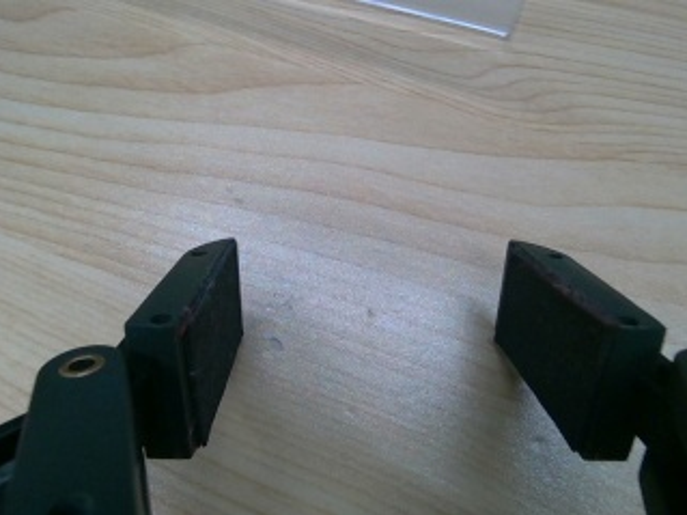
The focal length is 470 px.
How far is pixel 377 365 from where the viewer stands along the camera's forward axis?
10.2 centimetres

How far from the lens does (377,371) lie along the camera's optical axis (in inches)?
4.01

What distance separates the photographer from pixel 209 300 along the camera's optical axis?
74 mm

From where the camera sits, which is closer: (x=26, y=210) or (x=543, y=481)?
(x=543, y=481)

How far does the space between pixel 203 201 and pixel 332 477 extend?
0.245ft

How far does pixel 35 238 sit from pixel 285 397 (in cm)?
7.7

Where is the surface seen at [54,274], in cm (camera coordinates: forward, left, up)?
(11.2, 7.0, -0.4)

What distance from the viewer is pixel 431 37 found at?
15.8cm

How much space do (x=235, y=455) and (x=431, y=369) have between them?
0.146ft

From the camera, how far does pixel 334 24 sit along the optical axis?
160mm

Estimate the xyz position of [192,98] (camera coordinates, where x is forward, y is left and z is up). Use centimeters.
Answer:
(14.2, 4.6, 4.9)

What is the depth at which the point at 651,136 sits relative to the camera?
0.451ft

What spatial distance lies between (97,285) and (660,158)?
15.4 centimetres

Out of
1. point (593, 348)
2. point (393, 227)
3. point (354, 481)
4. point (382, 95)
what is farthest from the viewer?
point (382, 95)

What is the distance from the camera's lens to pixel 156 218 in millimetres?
120

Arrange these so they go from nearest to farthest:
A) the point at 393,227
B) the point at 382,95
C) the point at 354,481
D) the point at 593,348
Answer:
the point at 593,348 < the point at 354,481 < the point at 393,227 < the point at 382,95

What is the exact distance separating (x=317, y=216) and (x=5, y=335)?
0.078 metres

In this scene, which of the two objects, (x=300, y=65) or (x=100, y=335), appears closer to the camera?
(x=100, y=335)

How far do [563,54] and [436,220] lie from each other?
0.268ft

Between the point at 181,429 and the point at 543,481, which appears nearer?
the point at 181,429

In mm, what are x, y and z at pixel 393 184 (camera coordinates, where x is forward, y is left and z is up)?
(127, -13, 20)

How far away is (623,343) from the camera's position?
61 mm

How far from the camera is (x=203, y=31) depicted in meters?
0.158
